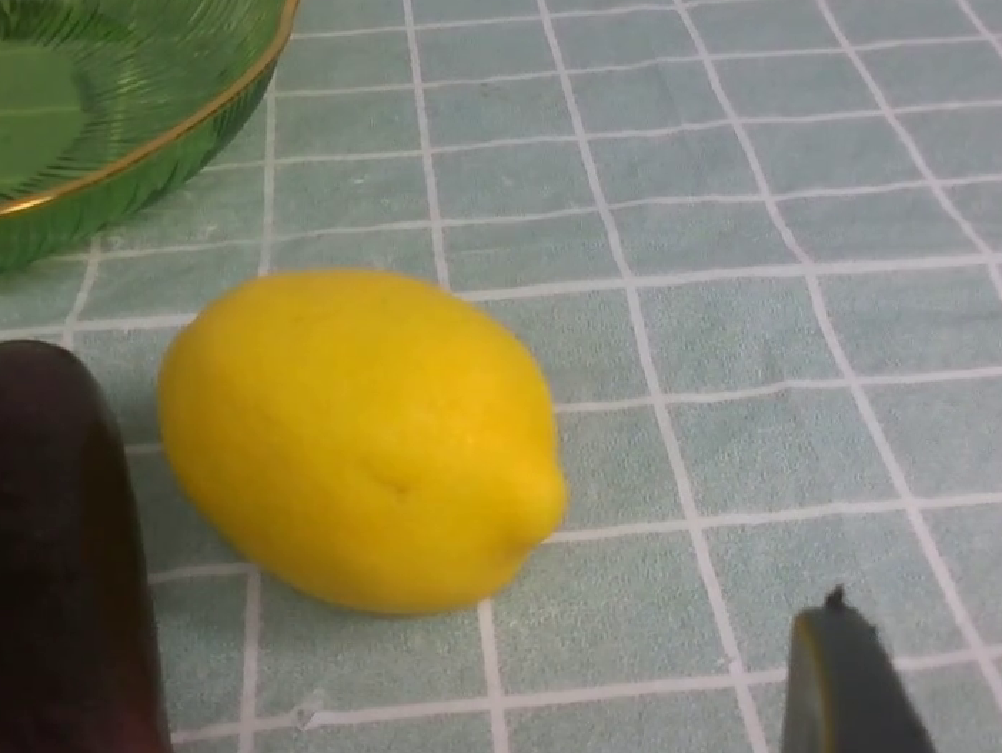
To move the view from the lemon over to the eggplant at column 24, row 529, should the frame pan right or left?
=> left
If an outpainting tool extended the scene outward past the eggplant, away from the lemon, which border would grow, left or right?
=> left
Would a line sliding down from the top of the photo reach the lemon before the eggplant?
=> yes
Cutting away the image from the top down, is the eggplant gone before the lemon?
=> no
